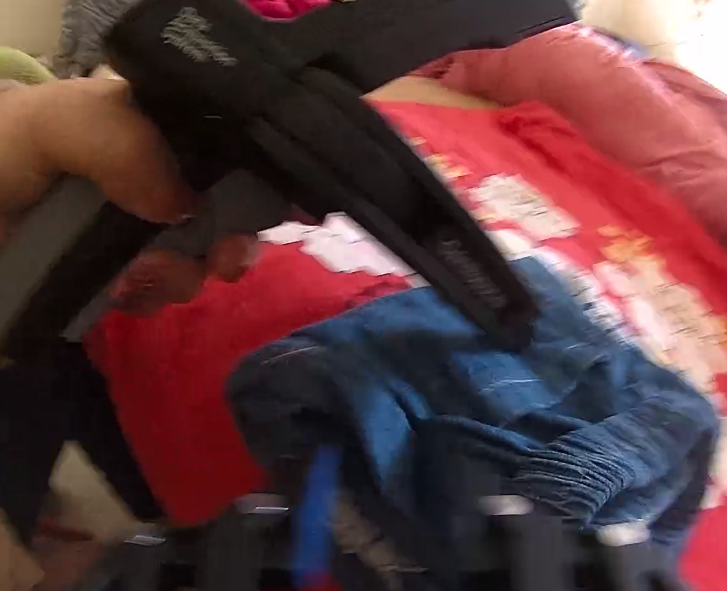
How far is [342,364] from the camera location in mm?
136

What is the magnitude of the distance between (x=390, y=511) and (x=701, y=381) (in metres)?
0.294

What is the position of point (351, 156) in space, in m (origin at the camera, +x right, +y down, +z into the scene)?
(-0.002, -0.027, 0.076)

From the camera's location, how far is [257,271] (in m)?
0.216

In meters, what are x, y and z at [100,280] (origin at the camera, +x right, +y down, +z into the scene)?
(-0.074, -0.006, 0.096)

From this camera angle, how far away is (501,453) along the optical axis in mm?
109

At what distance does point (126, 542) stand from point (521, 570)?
7.9 centimetres

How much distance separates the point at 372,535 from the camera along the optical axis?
11.5 cm

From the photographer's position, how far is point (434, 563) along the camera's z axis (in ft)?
0.320

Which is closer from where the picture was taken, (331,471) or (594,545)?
(594,545)

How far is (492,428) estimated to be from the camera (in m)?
0.118

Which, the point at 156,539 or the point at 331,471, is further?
the point at 331,471

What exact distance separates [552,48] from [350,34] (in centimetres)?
77.1

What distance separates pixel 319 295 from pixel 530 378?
113 millimetres

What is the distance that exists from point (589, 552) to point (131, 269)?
0.130 m

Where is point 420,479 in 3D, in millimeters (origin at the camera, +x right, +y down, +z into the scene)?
(17, 56, 112)

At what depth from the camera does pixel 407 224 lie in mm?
84

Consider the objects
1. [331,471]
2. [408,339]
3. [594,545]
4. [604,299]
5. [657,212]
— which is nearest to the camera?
[594,545]

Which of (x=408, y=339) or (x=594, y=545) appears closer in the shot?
(x=594, y=545)

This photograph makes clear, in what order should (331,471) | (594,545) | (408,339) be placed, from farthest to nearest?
(408,339), (331,471), (594,545)

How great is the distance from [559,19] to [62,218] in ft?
0.468

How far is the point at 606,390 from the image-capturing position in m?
0.135

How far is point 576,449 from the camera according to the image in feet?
0.332
